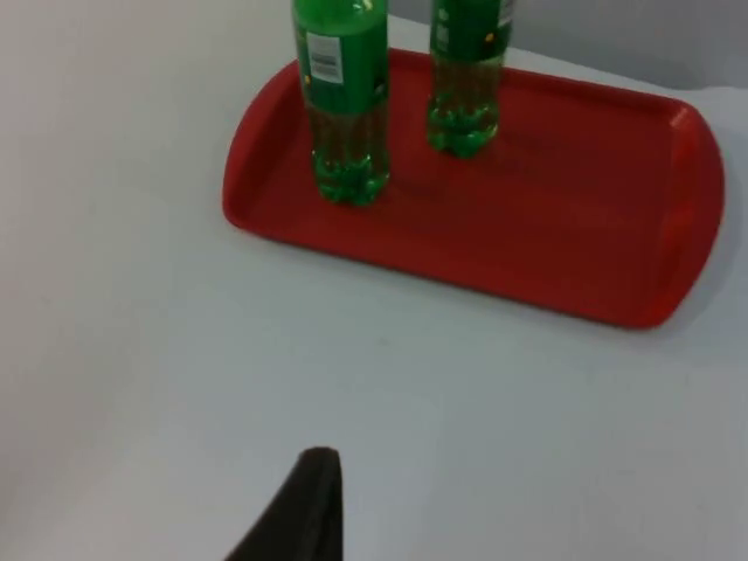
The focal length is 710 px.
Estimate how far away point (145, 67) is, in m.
0.708
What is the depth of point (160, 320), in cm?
51.9
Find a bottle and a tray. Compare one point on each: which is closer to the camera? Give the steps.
Bottle: pixel (341, 34), depth ~ 45.6 cm
Tray: pixel (586, 215), depth ~ 56.5 cm
Depths: 45.6 < 56.5
Closer to the camera: bottle
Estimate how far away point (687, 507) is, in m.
0.423
